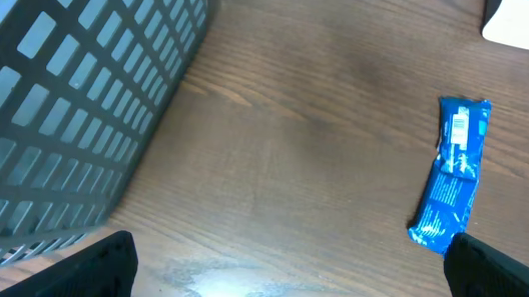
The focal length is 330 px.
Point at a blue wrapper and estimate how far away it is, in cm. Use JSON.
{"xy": [454, 176], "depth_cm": 37.6}
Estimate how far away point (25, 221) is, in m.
0.230
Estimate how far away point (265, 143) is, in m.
0.409
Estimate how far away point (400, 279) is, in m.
0.368
